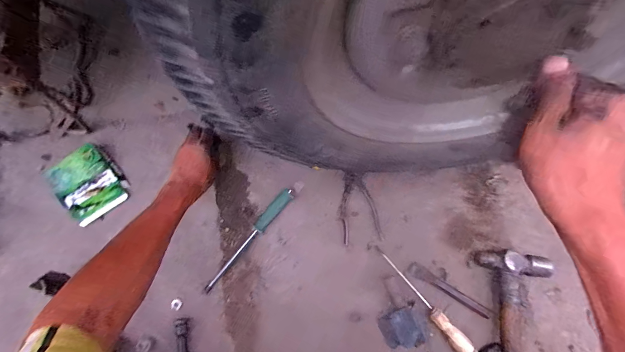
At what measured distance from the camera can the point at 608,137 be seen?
213 mm

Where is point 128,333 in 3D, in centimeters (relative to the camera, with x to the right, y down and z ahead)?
(-33.3, 28.5, 55.8)

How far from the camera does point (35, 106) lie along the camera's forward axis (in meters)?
0.669

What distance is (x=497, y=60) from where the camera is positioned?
0.848 ft

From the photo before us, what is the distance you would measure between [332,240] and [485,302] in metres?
0.310

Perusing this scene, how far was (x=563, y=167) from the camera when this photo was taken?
0.221 meters

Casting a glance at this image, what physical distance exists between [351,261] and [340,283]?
0.046 metres

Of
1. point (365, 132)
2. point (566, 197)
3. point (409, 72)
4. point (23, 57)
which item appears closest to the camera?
point (566, 197)

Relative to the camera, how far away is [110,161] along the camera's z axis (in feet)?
2.096

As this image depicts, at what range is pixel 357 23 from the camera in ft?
0.834

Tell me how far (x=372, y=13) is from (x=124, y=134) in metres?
0.590

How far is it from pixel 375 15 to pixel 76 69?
0.725 m

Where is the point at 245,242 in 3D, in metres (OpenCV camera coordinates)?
(-0.133, 0.131, 0.614)

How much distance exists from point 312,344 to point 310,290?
0.310 ft

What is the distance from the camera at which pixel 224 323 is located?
1.932 ft

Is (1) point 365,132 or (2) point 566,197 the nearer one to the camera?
(2) point 566,197

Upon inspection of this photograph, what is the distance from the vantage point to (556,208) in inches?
8.83

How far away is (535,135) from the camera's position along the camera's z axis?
0.239 m

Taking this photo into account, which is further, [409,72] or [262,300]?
[262,300]

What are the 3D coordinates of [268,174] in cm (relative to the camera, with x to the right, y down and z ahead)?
(-9.2, -0.2, 64.7)

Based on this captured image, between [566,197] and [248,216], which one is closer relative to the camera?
[566,197]

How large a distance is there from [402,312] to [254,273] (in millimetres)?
292

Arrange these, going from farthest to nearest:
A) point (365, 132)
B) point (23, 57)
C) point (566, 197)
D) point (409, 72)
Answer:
point (23, 57)
point (365, 132)
point (409, 72)
point (566, 197)
